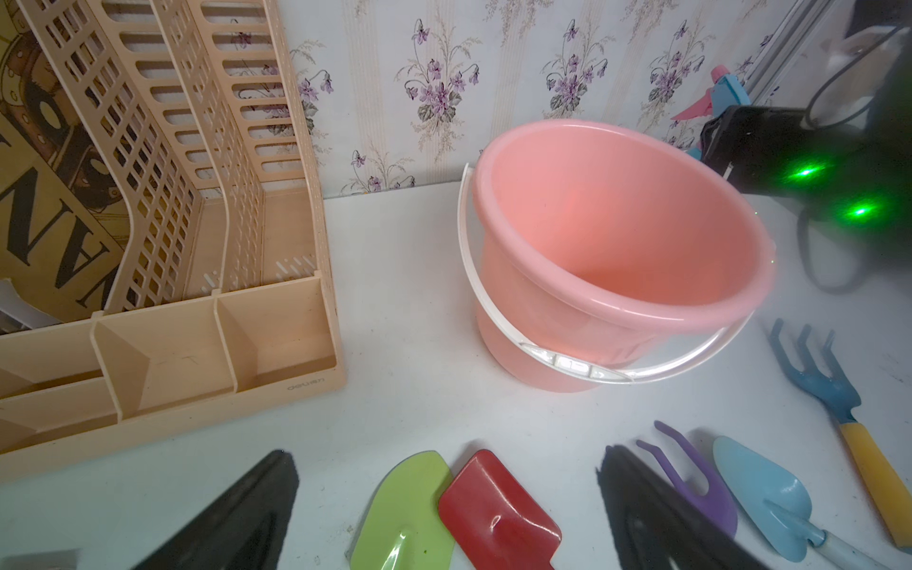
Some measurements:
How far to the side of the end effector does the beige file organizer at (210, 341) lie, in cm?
Left 21.5 cm

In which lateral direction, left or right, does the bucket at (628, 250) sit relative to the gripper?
Right

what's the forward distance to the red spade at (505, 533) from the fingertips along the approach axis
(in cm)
7.9 cm

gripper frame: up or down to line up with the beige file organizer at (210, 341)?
Down

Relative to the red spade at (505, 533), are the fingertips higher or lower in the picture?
Higher

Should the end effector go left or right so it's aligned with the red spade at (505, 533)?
Right

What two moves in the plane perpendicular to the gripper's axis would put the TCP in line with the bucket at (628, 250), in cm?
Right 19.0 cm, down 3.8 cm

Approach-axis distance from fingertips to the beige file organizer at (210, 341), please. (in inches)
6.8 in

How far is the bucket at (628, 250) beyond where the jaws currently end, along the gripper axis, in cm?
25.4 cm

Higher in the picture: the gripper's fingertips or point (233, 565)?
The gripper's fingertips

